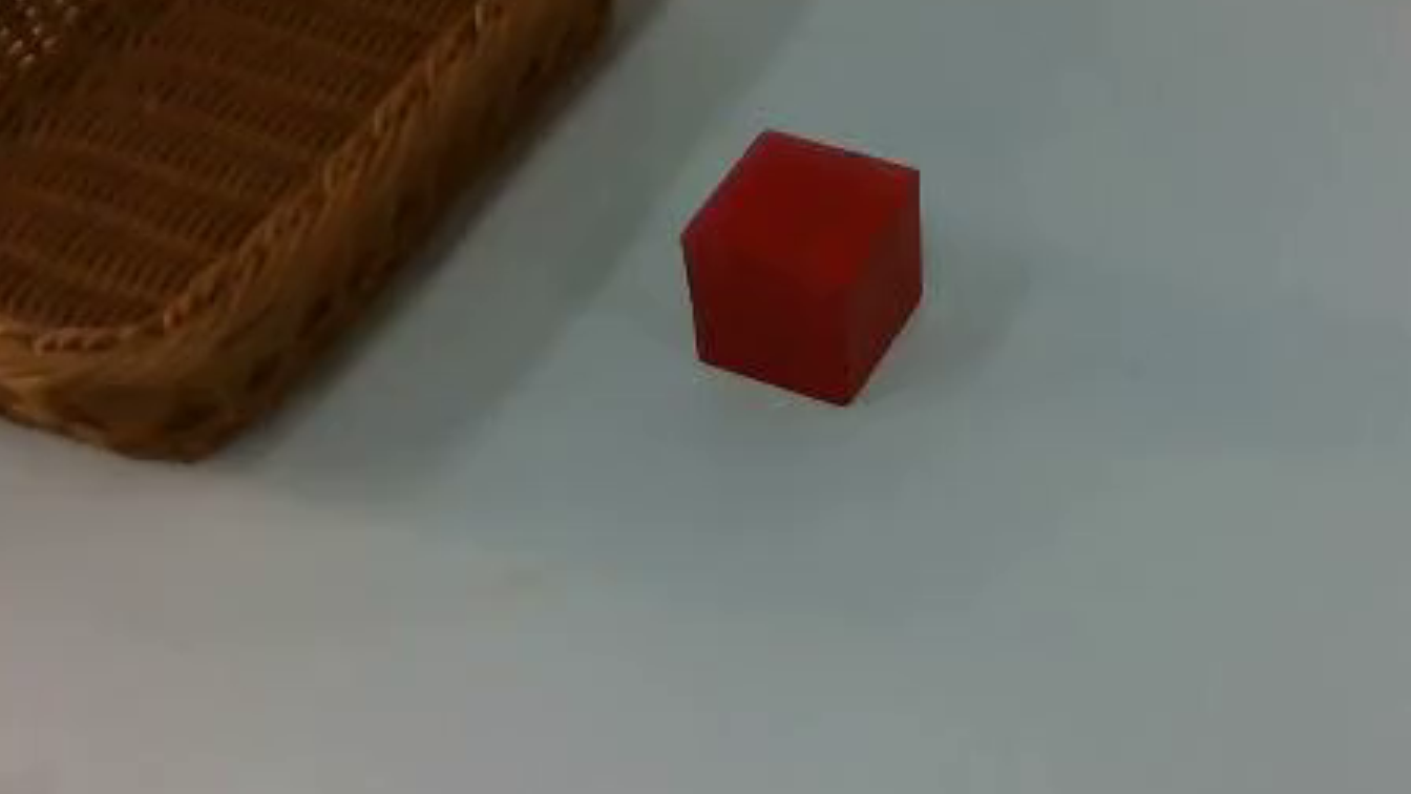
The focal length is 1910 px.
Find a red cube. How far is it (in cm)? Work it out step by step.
Pixel: (804, 259)
Opposite edges: (771, 381), (832, 146)
Size in the image = √((832 − 771)² + (381 − 146)²) = 243 px
True size ≈ 6.7 cm
Distance = focal length × true size ÷ size in the image = 1910 × 6.7 ÷ 243 = 52.7 cm
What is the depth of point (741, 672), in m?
0.477
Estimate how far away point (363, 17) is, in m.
0.645
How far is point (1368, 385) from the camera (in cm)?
53.1
